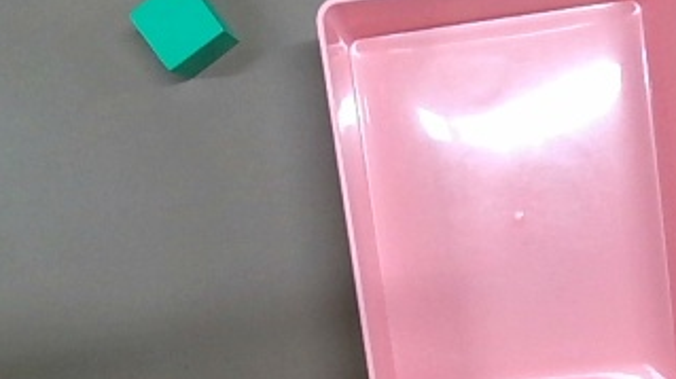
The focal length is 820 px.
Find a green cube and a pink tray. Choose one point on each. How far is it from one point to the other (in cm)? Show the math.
Green cube: at (187, 34), depth ≈ 57.0 cm
Pink tray: at (522, 119), depth ≈ 61.3 cm
Difference across the image ≈ 24.4 cm
Depth difference = 61.3 − 57.0 = 4.3 cm
Total distance = √(difference across the image² + depth difference²) = √(24.4² + 4.3²) = 24.8 cm
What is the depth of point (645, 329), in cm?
63.5
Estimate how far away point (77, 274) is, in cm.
64.2
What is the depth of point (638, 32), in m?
0.601
